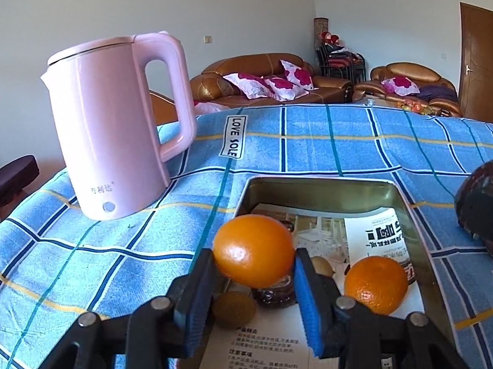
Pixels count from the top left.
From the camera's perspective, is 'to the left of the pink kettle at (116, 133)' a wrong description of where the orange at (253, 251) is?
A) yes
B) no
A) yes

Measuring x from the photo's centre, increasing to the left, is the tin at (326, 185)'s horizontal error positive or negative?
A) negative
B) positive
A) negative

